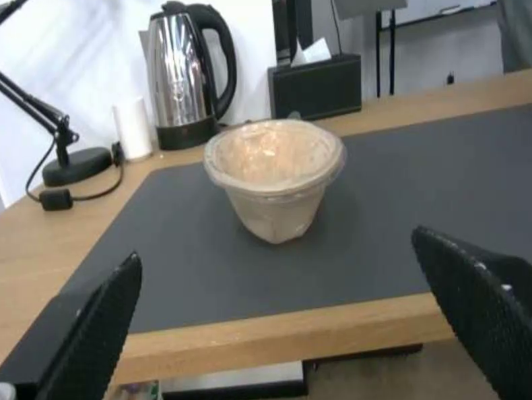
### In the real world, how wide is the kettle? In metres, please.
approx. 0.200 meters

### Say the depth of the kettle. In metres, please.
approx. 0.715 meters

